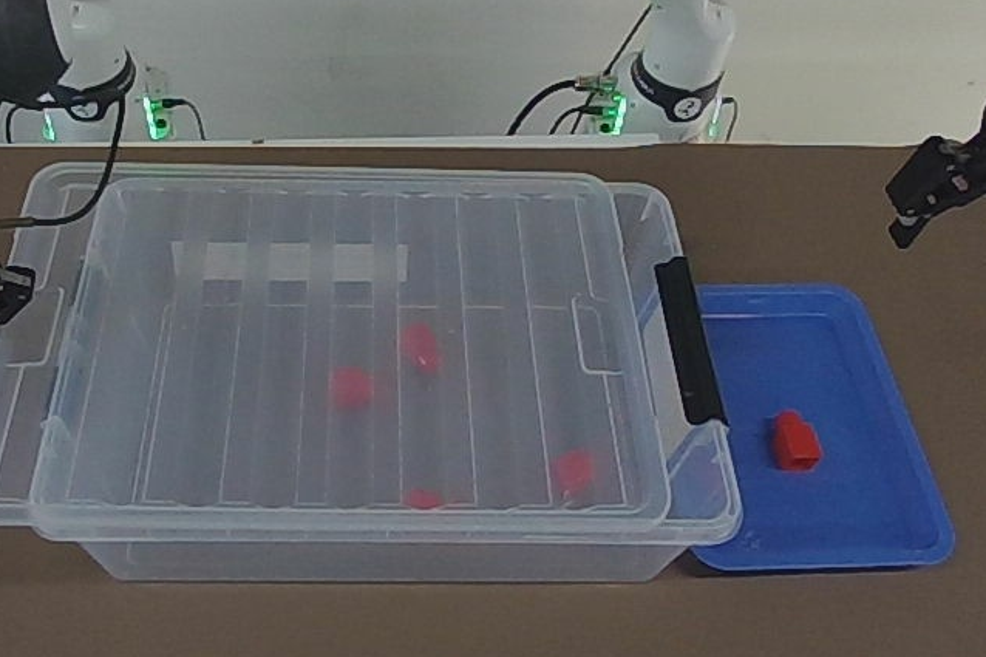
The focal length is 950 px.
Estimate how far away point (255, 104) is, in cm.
198.8
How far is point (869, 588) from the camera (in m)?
0.907
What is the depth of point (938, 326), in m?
1.092
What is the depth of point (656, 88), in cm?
130.4
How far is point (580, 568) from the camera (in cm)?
91.6
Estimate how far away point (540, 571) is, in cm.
91.3
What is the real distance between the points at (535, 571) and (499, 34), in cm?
125.1
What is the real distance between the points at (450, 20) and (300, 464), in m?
1.296
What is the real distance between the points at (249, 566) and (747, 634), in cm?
47.1
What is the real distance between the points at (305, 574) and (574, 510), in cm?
28.4
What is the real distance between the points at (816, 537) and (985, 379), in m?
0.308
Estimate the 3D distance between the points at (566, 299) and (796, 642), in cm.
38.2
